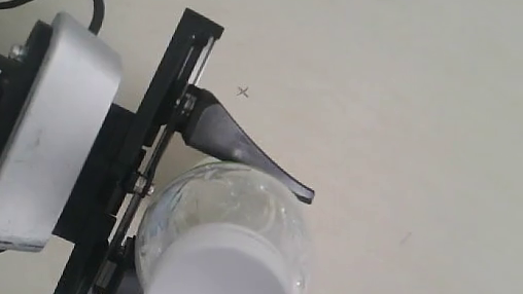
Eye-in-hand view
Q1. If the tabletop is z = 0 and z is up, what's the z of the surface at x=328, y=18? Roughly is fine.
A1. 0 centimeters

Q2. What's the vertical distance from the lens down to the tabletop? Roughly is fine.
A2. 36 centimeters

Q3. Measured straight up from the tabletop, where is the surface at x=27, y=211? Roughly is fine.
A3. 21 centimeters

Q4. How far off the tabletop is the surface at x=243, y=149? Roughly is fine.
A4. 13 centimeters

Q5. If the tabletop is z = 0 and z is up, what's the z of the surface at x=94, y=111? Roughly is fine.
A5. 21 centimeters

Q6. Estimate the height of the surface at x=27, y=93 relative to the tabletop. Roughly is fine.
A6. 22 centimeters

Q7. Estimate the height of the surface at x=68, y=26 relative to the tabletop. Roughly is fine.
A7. 22 centimeters

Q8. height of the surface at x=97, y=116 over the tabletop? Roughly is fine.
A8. 21 centimeters

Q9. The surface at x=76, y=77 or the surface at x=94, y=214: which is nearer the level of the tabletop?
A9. the surface at x=94, y=214

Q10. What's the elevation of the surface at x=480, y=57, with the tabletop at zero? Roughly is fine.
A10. 0 centimeters

